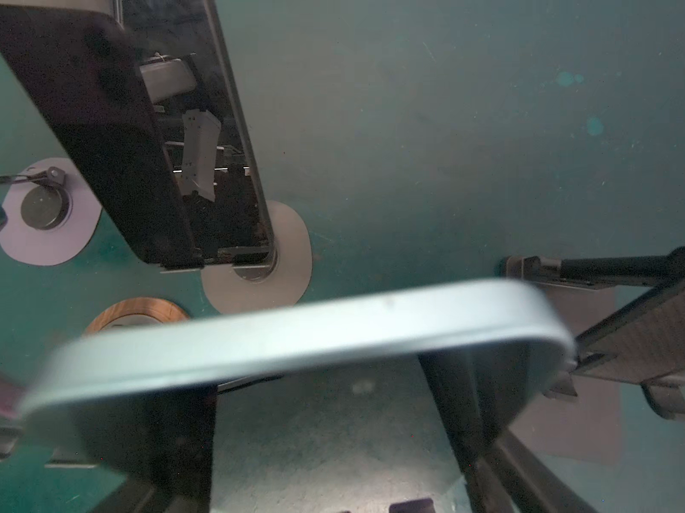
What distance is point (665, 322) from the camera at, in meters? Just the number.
0.104

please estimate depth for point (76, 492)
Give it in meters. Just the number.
0.191

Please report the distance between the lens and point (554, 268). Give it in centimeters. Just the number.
18.3

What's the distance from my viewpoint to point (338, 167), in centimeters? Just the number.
22.4

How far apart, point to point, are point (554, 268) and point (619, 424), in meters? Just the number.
0.099

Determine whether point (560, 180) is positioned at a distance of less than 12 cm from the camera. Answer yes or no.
No.

